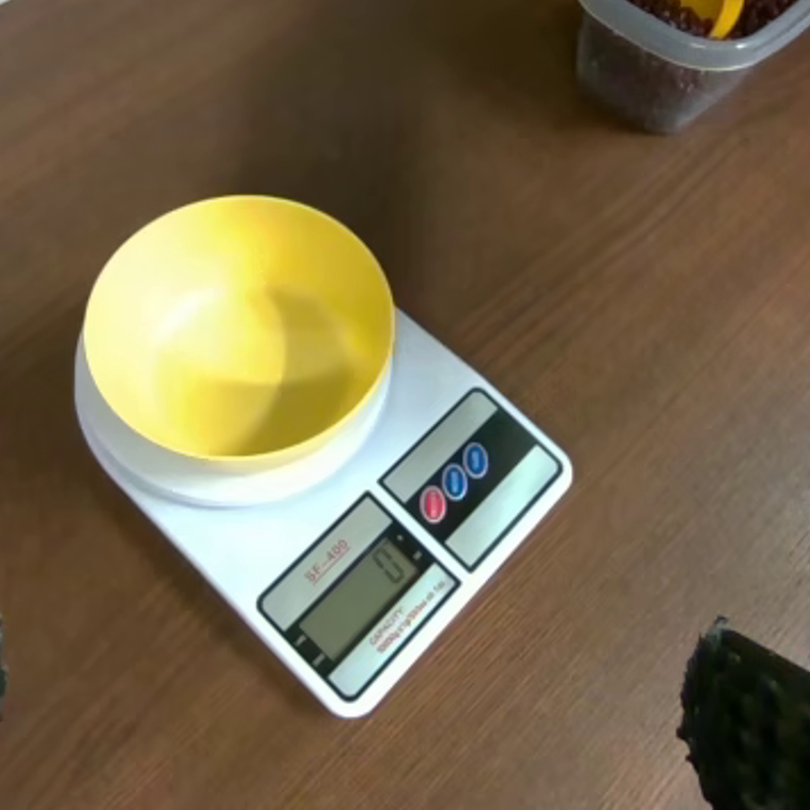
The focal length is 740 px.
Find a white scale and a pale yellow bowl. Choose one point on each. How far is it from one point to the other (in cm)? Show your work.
White scale: at (350, 561), depth ≈ 30.9 cm
Pale yellow bowl: at (241, 309), depth ≈ 33.5 cm
Difference in the image plane ≈ 12.0 cm
Depth difference = 33.5 − 30.9 = 2.6 cm
Total distance = √(difference in the image plane² + depth difference²) = √(12.0² + 2.6²) = 12.3 cm
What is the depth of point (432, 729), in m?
0.300
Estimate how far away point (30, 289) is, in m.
0.390
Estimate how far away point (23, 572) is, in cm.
32.3
